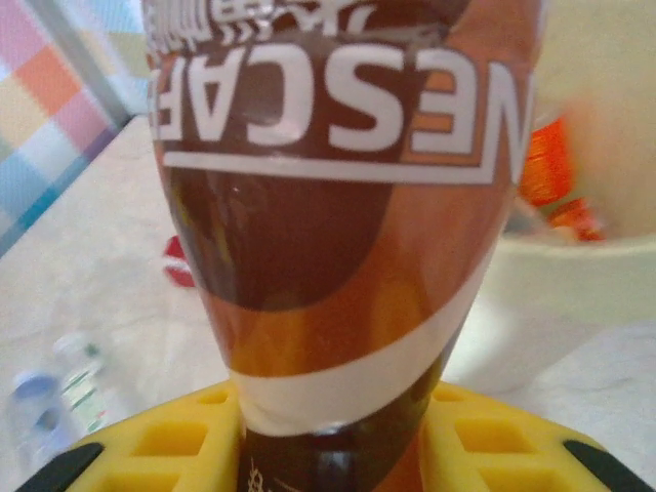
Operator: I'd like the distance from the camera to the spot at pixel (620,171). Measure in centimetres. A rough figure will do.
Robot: Approximately 33 centimetres.
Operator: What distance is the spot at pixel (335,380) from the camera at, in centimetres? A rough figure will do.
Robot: Approximately 6 centimetres.
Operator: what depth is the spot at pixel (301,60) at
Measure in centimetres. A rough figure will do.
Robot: About 5 centimetres.
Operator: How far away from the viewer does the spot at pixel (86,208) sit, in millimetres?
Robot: The camera is 677 millimetres from the spot at pixel (86,208).
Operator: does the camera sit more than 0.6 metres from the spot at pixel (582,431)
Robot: no
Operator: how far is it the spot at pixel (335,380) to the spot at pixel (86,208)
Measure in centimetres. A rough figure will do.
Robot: About 74 centimetres, straight-line.
